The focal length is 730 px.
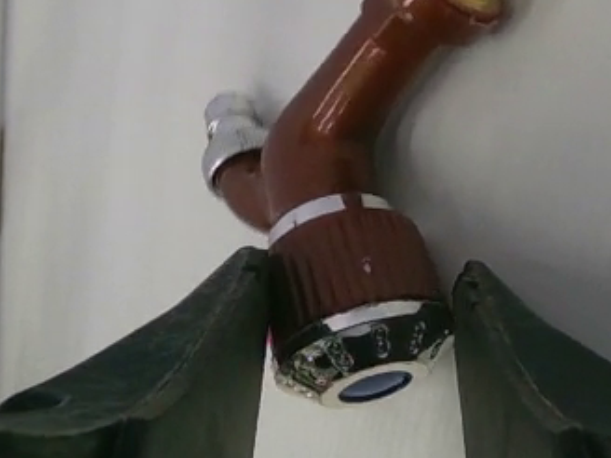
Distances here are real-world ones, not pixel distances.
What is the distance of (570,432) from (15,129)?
1.378 ft

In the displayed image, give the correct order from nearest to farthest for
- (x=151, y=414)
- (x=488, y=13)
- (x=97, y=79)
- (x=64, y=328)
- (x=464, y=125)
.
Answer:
(x=151, y=414) < (x=488, y=13) < (x=464, y=125) < (x=97, y=79) < (x=64, y=328)

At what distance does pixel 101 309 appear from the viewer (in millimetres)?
321

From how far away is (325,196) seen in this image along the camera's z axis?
14.3 centimetres

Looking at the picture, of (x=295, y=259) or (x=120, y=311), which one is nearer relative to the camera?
(x=295, y=259)

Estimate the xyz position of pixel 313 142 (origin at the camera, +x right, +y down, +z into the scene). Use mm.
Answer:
(2, -18, 151)

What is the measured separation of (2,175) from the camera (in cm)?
45.0

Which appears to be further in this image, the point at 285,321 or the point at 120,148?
the point at 120,148

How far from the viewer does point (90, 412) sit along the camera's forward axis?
2.88 inches

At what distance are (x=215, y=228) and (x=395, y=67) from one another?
11.4cm

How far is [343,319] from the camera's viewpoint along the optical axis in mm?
131

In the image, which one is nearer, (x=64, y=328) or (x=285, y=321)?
(x=285, y=321)

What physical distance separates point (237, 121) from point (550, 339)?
127mm

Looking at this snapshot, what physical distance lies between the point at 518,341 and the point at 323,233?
2.01 inches

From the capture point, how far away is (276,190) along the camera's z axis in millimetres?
153

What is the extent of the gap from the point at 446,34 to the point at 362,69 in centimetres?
1.9

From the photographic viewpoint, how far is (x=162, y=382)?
0.084 m

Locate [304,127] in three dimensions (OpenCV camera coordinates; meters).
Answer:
(0.000, -0.021, 0.152)

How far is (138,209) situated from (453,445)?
17.2 cm

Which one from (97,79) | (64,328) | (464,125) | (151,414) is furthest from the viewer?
(64,328)

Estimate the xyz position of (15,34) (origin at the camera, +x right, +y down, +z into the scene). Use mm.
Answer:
(-167, -113, 431)

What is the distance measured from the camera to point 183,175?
0.849 ft

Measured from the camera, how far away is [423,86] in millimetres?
162
